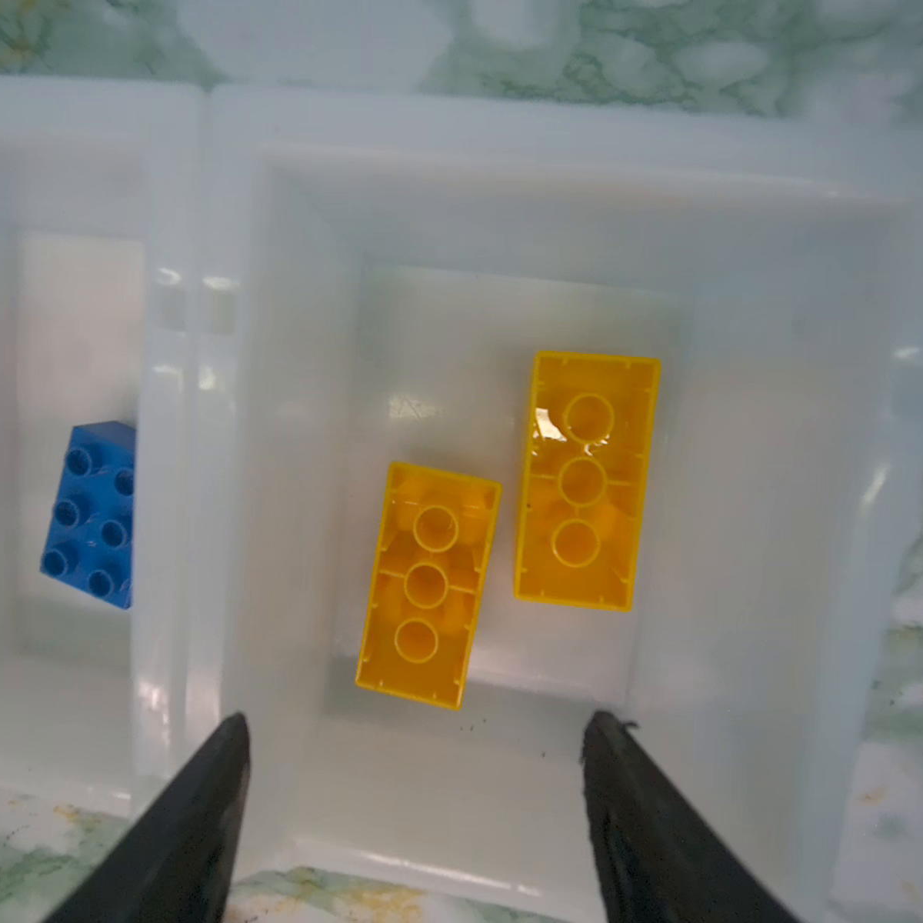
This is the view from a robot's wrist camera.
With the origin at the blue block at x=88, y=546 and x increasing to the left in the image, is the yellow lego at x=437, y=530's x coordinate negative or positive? negative
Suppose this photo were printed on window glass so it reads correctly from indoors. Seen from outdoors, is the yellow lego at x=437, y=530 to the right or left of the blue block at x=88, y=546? left
